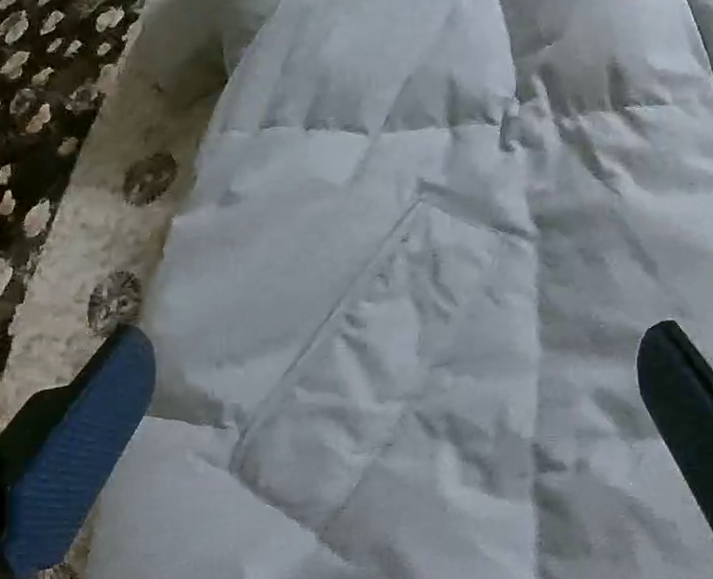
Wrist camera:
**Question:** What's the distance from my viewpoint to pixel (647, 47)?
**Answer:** 246 mm, roughly.

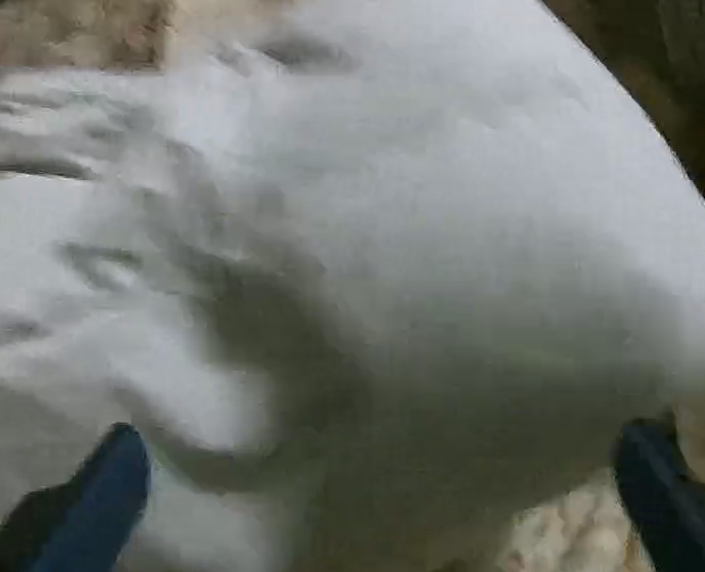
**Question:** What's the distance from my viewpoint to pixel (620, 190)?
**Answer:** 171 mm, roughly.

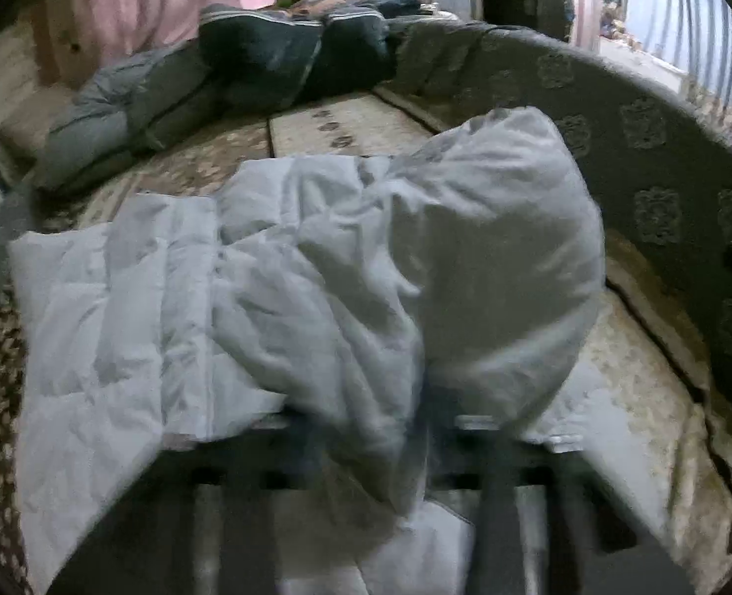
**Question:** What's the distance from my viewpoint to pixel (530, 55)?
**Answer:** 358 mm, roughly.

